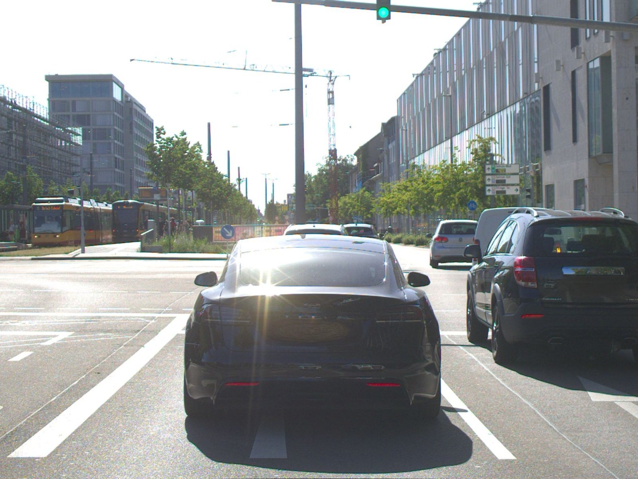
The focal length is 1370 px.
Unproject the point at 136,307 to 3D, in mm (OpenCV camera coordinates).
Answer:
(-3110, 1153, 23280)

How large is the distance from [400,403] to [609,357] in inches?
209

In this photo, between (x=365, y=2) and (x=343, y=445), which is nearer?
(x=343, y=445)

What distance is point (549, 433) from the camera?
10190 mm

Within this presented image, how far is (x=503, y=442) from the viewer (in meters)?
9.82

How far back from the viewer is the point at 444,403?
10230mm

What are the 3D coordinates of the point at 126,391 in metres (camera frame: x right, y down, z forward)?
(-1.76, 1.38, 12.52)

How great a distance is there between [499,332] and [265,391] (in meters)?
8.30

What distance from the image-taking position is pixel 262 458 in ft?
29.7

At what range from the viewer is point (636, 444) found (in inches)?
389

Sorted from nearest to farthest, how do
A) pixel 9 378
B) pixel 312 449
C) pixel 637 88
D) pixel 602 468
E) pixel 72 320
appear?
pixel 602 468 < pixel 312 449 < pixel 9 378 < pixel 72 320 < pixel 637 88

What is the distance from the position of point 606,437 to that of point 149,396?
4.14 metres

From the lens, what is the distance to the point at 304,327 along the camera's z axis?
31.2ft

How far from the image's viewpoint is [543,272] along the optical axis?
46.6ft

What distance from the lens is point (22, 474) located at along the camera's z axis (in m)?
8.42

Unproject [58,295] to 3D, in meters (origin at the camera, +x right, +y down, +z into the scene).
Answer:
(-5.04, 1.07, 26.46)

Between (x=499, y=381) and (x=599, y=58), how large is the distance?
5455 centimetres

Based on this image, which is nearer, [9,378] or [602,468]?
[602,468]

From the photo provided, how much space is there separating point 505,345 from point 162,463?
6.88 m

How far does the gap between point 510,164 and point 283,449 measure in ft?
208

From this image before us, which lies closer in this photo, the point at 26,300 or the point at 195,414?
the point at 195,414

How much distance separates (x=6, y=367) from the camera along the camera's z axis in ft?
47.1

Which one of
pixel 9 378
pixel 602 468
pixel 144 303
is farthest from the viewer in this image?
pixel 144 303
